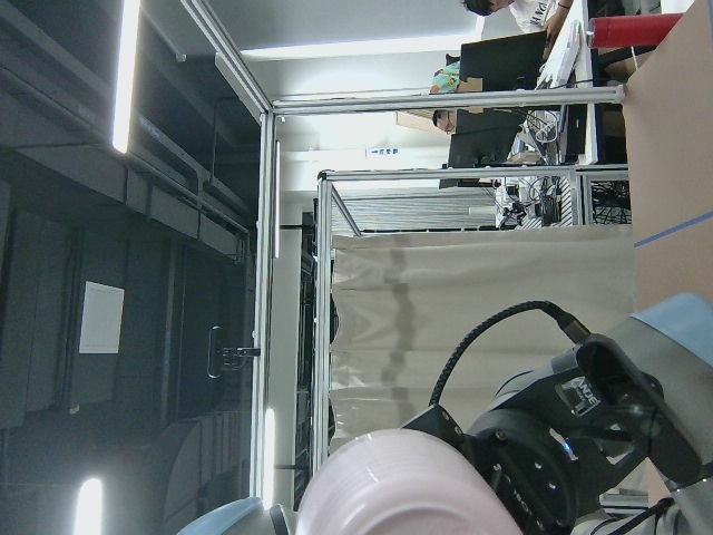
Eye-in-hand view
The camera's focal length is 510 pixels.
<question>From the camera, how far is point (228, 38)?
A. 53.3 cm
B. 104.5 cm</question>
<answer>B.</answer>
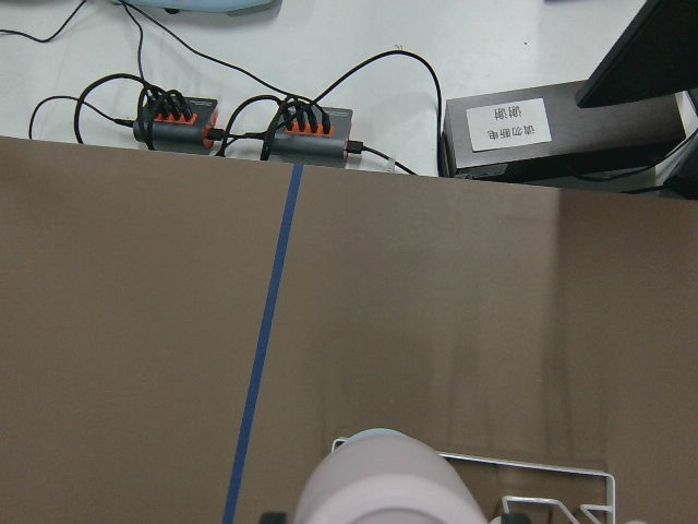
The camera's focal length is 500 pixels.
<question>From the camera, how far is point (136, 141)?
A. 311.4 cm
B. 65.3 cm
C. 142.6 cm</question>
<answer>B.</answer>
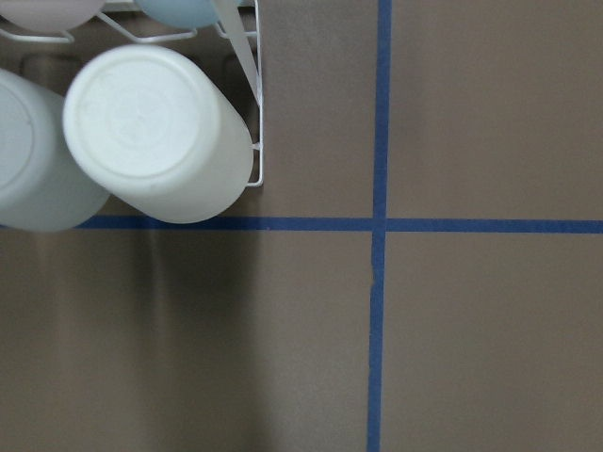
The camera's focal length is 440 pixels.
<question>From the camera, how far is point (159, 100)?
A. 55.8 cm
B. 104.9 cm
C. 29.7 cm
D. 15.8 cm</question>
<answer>D.</answer>
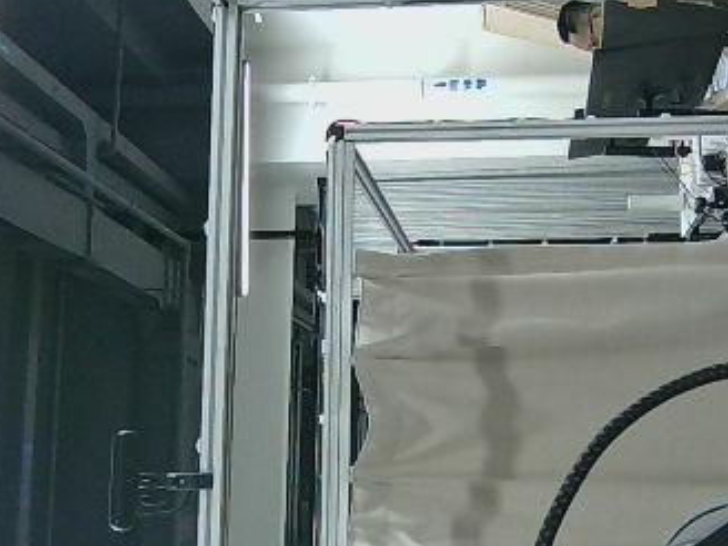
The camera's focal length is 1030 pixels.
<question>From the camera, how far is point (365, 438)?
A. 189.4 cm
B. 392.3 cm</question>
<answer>A.</answer>
